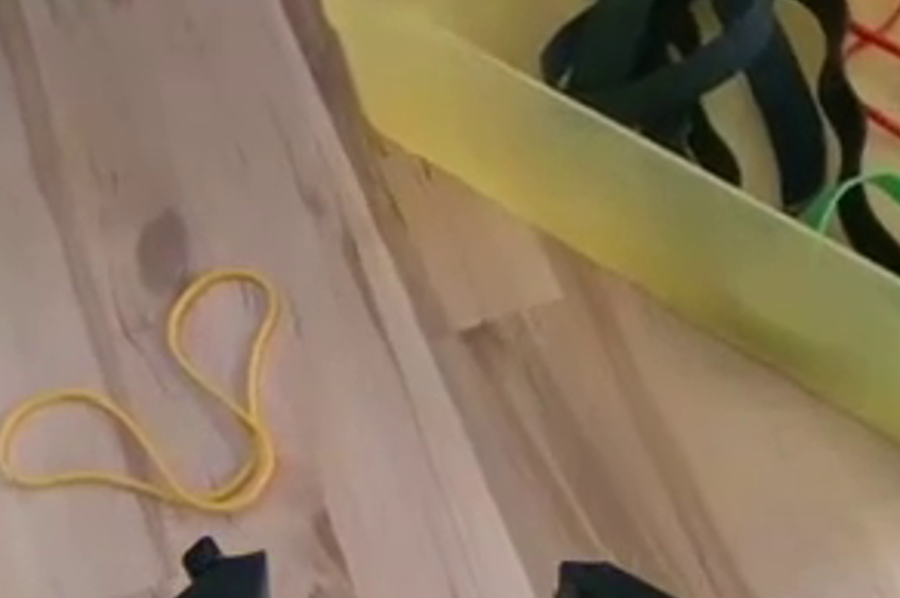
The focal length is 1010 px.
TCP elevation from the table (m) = 0.160
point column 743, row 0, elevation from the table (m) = 0.024
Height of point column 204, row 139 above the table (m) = 0.000
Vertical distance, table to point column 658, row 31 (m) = 0.020
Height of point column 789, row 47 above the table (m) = 0.019
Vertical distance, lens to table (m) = 0.268
